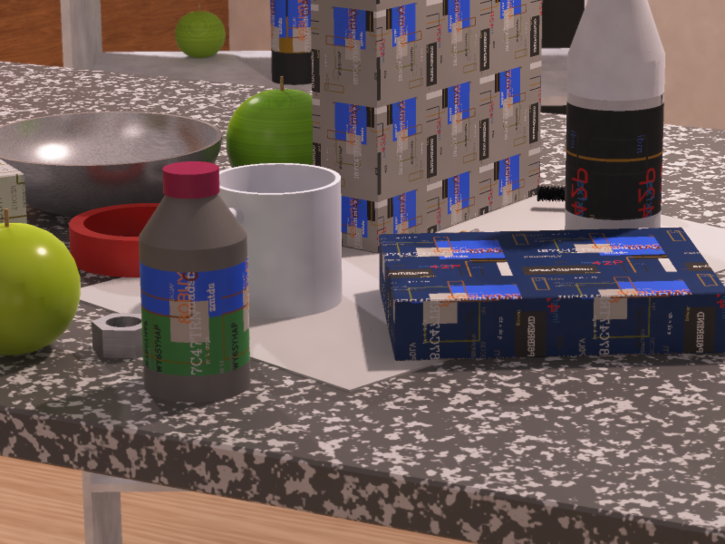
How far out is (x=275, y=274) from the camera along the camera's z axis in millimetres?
1359

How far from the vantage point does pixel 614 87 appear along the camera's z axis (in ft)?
4.588

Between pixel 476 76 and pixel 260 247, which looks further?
pixel 476 76

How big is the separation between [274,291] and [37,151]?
37.8 cm

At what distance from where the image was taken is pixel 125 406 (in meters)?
1.223

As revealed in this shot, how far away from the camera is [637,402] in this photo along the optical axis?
1.222 meters

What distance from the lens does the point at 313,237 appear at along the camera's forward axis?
4.463 ft

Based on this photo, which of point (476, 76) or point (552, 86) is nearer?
point (476, 76)

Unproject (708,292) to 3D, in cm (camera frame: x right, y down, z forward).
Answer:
(19.3, 1.1, 128.7)

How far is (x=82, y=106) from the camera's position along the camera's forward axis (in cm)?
195.5

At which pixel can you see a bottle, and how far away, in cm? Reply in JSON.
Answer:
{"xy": [194, 291], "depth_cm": 121.0}

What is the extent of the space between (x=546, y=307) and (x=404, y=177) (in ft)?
0.826

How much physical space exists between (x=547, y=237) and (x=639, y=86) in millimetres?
107

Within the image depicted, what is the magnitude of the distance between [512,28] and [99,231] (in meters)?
0.317

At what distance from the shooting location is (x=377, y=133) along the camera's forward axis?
1.478 m

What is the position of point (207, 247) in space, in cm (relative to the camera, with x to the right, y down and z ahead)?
(-8.1, -1.3, 120.6)

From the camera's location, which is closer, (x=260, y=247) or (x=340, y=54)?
(x=260, y=247)

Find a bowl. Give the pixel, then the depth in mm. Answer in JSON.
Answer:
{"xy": [102, 147], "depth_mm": 1696}

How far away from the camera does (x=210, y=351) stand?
1.221 meters
